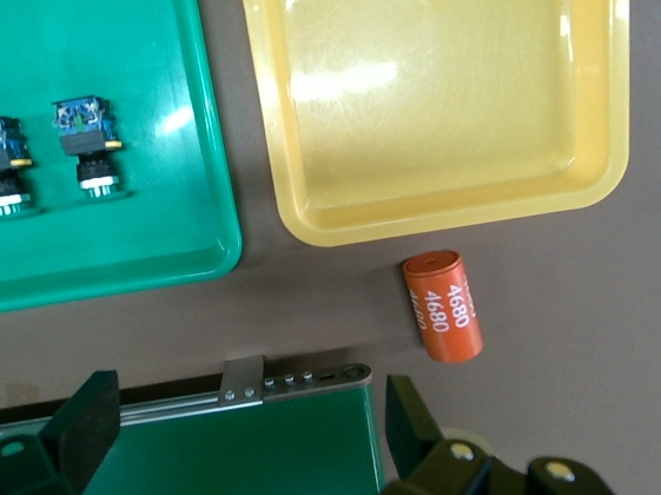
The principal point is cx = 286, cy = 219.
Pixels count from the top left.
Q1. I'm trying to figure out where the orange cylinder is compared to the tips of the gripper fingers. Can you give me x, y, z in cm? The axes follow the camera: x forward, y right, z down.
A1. [18.3, 12.3, -1.9]

